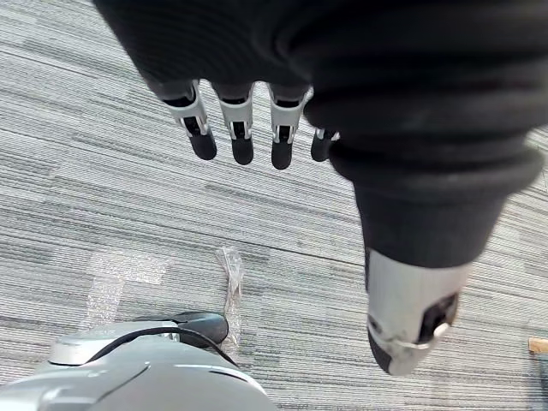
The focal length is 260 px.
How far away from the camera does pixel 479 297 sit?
2.501 feet

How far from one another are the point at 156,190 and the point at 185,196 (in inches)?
2.51

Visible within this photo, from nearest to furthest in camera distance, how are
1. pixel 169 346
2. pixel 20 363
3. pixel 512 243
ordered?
pixel 169 346, pixel 20 363, pixel 512 243

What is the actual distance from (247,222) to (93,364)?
46.3 cm

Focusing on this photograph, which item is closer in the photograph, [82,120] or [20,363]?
[20,363]

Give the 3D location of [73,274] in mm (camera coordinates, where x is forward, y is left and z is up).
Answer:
(515, 406, -117)

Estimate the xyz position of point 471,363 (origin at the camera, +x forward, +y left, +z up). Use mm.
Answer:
(704, -527, -405)

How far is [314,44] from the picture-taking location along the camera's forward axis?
0.045m

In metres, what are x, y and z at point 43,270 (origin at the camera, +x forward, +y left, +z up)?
(0.504, 0.457, -0.107)

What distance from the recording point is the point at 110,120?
0.604m

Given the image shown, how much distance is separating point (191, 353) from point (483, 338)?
0.867 metres

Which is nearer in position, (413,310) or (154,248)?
(413,310)

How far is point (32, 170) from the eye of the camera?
0.541 meters

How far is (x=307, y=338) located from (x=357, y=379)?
0.154 metres

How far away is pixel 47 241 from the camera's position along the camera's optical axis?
518mm

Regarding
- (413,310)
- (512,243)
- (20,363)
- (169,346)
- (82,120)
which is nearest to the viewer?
(413,310)

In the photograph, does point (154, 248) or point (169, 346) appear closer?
point (169, 346)

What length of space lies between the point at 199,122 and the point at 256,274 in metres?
0.496

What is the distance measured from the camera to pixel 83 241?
53.3 cm

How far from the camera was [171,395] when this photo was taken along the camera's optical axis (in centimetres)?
14.1

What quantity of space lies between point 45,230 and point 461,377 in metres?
1.050

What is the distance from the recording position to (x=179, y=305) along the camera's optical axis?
1.802ft

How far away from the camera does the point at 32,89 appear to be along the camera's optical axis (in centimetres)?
57.8
